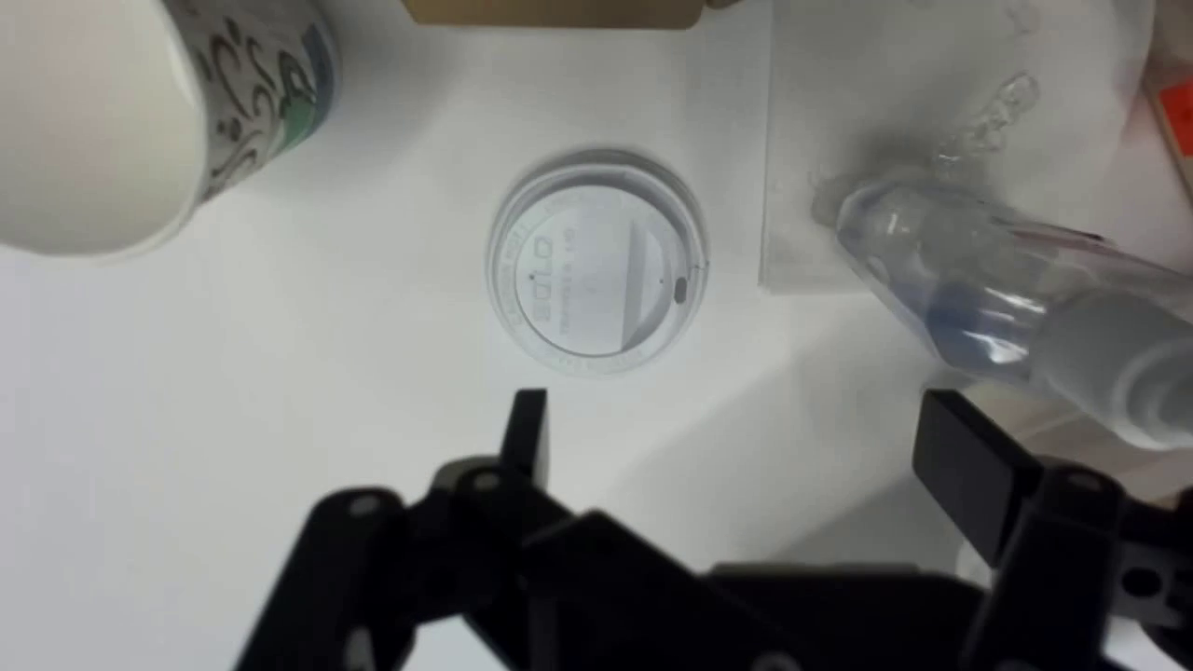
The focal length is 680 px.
Question: Looking at the round white cup lid, how wide is it?
Answer: ~8.9 cm

Question: How far into the scene is the round white cup lid, counting from the camera?
Answer: ~26.9 cm

